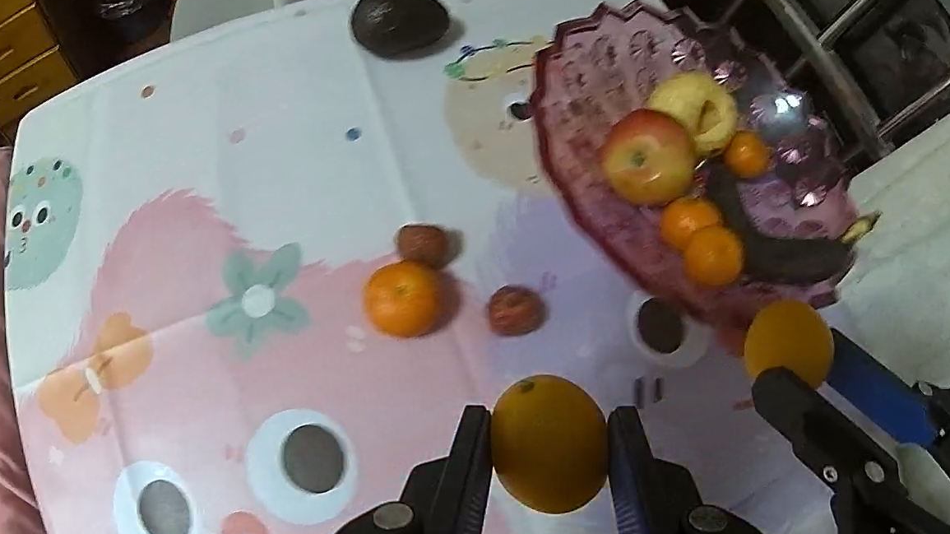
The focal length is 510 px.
closest between the pink scalloped plate and the cartoon-print cloth at (208, 203): The cartoon-print cloth.
proximity winner the orange at (400, 296) vs the red apple: The orange.
the red apple width estimate: 6.5 cm.
required jaw opening for the orange at (400, 296): 4.6 cm.
3D dist the red apple at (647, 159) to the pink scalloped plate at (601, 66): 9.5 cm.
